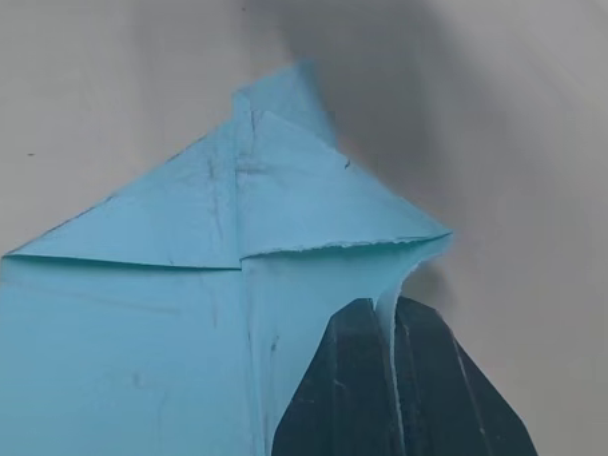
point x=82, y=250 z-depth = 121 millimetres
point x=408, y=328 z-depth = 76 millimetres
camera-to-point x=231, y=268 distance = 116 millimetres
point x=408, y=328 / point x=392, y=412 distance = 15 millimetres
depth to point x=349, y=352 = 72 millimetres
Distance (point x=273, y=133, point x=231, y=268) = 44 millimetres
